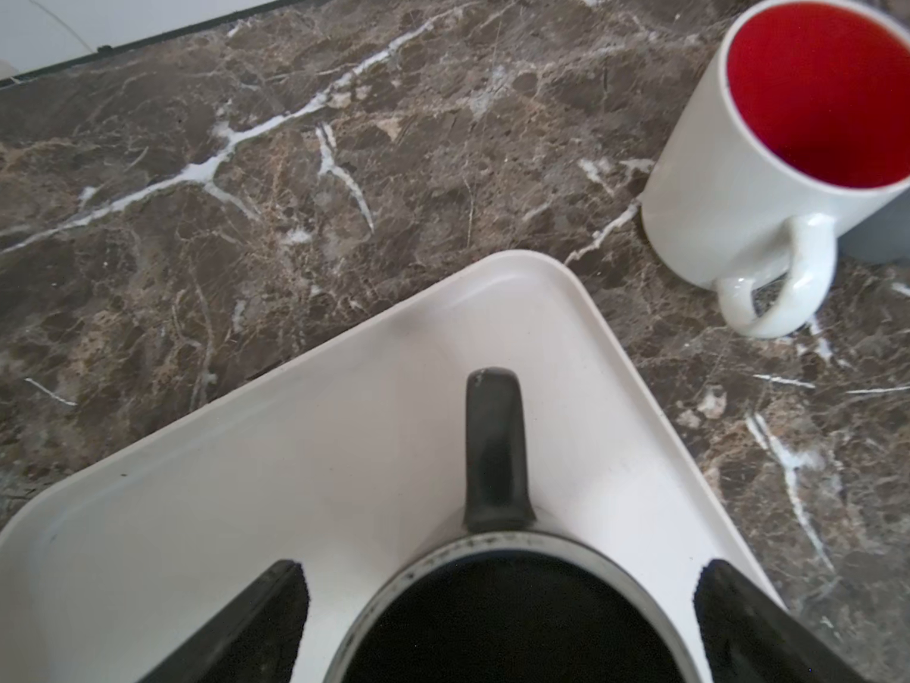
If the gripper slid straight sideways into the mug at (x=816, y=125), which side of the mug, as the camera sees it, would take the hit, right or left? Left.
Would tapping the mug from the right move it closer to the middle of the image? Yes.
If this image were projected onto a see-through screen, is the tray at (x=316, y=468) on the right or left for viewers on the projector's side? Left.
